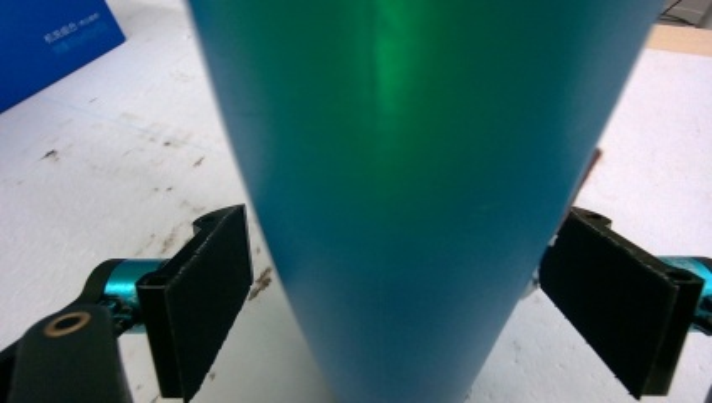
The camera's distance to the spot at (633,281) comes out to 7.0 centimetres.
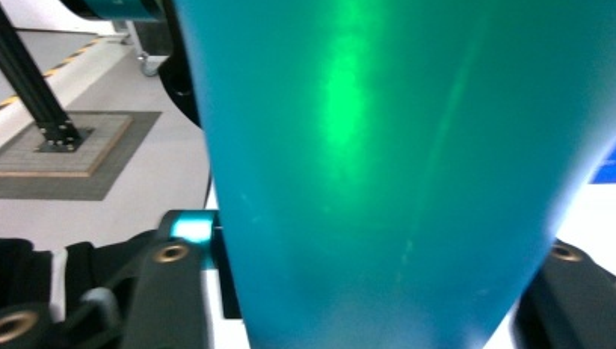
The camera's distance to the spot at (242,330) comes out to 20.9 centimetres.
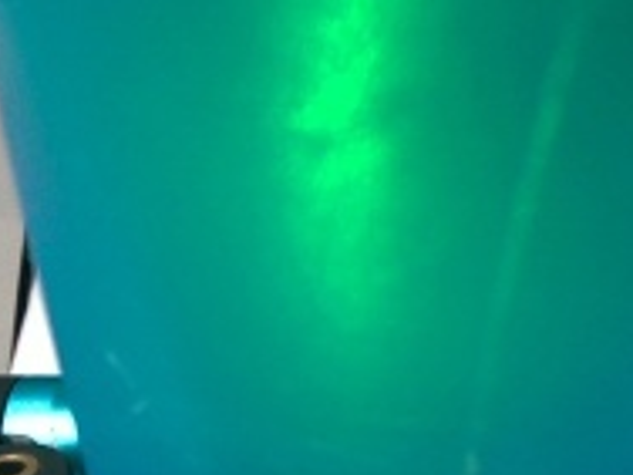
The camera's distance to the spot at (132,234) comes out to 4.7 centimetres.
